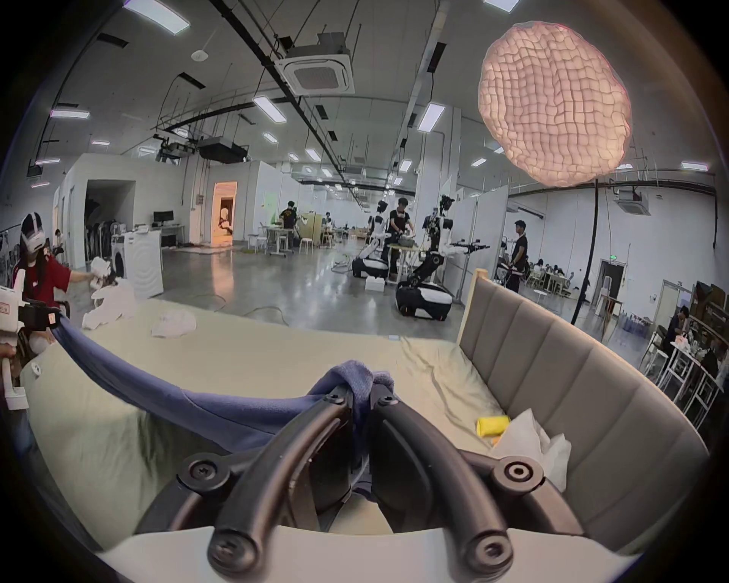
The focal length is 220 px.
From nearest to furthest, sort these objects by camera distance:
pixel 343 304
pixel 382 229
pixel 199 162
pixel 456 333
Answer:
pixel 456 333 → pixel 343 304 → pixel 382 229 → pixel 199 162

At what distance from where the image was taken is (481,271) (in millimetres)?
906

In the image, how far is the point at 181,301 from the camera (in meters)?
2.03

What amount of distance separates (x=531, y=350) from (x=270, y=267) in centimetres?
444.5

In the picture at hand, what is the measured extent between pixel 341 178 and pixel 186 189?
5304 millimetres

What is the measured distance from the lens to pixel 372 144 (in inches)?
237.41

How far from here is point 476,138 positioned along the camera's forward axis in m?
4.85

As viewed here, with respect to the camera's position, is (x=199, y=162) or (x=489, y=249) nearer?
(x=489, y=249)

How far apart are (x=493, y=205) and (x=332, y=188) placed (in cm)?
541.5

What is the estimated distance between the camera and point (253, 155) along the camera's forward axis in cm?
572.2

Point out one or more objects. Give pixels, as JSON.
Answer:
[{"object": "headboard", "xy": [572, 380]}]

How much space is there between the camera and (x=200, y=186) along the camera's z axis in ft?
17.35

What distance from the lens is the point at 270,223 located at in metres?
6.40

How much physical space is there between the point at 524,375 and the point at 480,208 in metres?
2.92

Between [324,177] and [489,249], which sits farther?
[324,177]

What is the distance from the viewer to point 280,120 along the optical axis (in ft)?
11.95

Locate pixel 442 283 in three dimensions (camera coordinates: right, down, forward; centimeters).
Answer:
(159.2, -16.8, 422.9)

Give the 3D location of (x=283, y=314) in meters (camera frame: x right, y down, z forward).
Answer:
(-0.871, 0.237, 2.202)
